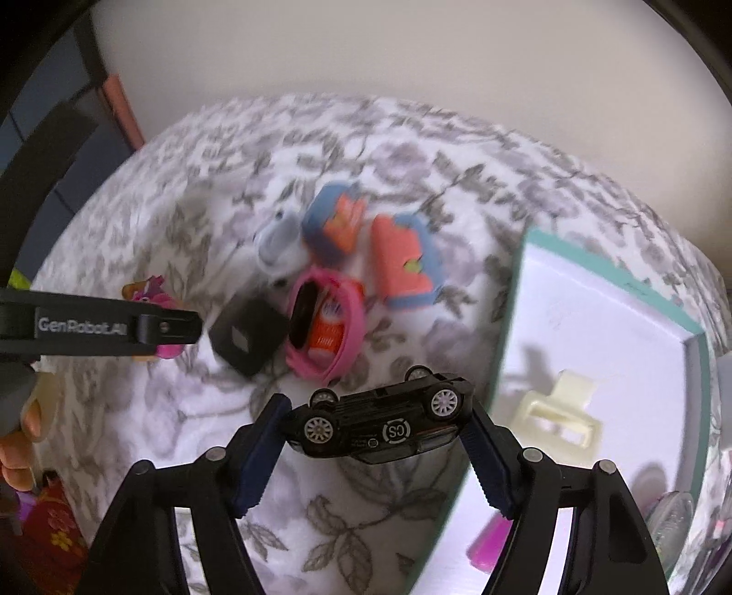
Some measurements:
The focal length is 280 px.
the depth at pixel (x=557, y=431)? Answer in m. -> 0.135 meters or so.
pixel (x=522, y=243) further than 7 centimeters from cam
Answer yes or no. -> Yes.
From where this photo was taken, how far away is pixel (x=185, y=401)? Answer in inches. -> Pixel (x=185, y=401) sits about 6.4 inches away.
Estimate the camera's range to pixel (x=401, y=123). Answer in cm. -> Pixel (x=401, y=123) sits about 30.1 centimeters away.
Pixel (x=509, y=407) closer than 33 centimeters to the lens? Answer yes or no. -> Yes.
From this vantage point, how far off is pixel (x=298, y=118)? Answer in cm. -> I'd estimate 33.6 centimeters.
